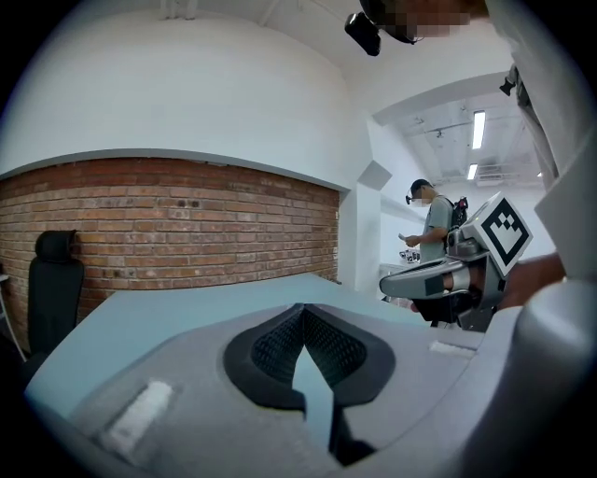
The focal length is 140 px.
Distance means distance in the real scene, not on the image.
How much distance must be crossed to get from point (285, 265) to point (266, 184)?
1.788 feet

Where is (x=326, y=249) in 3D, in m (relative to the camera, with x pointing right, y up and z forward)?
(0.209, -0.123, 1.141)

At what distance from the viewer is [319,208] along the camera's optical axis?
1.090 m

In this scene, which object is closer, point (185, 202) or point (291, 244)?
point (185, 202)

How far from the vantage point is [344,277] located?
1151 mm

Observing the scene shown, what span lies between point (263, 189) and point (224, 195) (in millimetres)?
238

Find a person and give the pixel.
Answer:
(435, 224)

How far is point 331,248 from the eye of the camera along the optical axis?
117.6cm

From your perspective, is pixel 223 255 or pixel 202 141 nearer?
pixel 202 141

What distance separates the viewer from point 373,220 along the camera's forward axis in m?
1.187

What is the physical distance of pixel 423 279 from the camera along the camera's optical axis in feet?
0.388

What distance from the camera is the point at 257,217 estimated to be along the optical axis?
2.675 ft

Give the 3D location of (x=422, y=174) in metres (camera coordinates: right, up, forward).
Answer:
(3.144, 1.577, 2.791)

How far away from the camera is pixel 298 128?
0.790 meters

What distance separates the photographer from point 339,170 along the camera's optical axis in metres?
1.009

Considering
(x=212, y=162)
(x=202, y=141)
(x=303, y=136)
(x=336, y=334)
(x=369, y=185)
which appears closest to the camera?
(x=336, y=334)

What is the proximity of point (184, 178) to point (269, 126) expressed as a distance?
54.8 cm

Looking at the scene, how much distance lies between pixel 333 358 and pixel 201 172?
87.9cm
